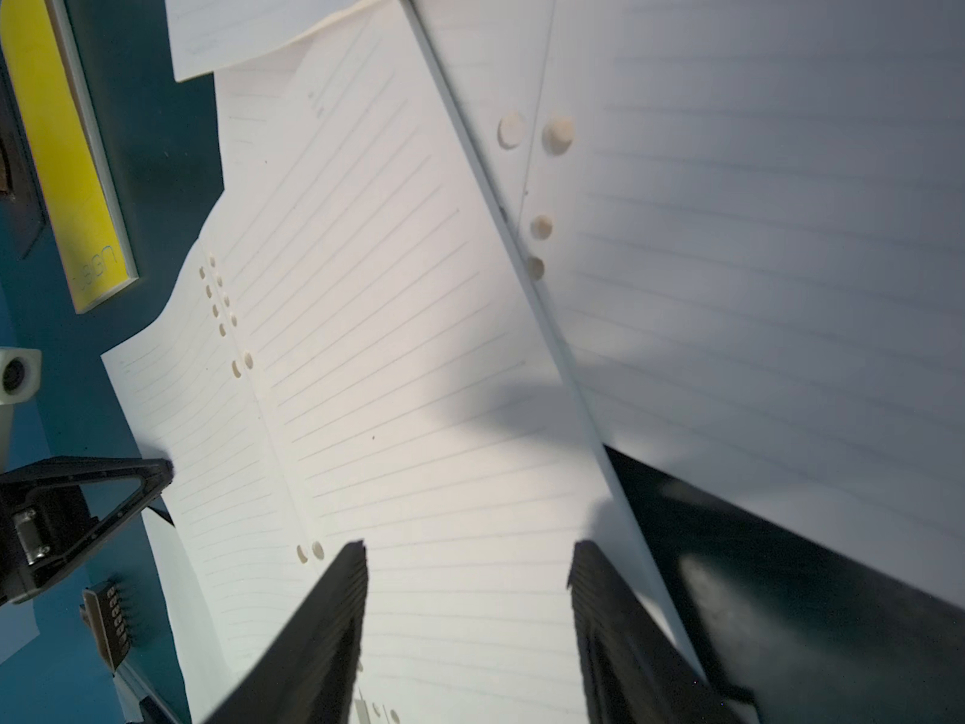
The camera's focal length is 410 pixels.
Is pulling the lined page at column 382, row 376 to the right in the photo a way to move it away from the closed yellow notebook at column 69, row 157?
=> Yes.
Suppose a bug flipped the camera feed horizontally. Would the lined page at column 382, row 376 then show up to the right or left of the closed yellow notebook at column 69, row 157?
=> Left.
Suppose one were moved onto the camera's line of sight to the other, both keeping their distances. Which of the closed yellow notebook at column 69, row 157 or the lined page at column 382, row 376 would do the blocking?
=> The lined page.
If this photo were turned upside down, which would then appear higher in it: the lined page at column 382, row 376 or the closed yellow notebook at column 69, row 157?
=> The lined page.
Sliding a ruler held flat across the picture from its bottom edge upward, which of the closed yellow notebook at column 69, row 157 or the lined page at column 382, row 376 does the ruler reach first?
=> The lined page.
